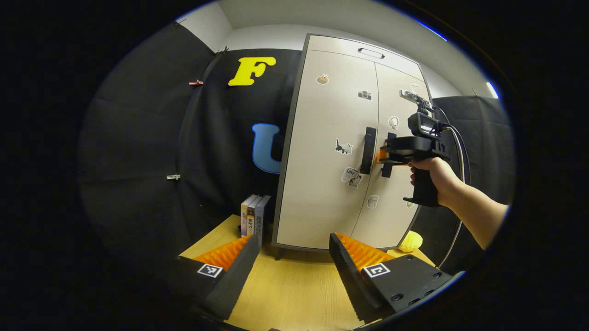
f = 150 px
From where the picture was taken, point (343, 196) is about 42.7 centimeters away.
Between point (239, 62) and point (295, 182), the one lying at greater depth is point (239, 62).
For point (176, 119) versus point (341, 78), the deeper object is point (176, 119).
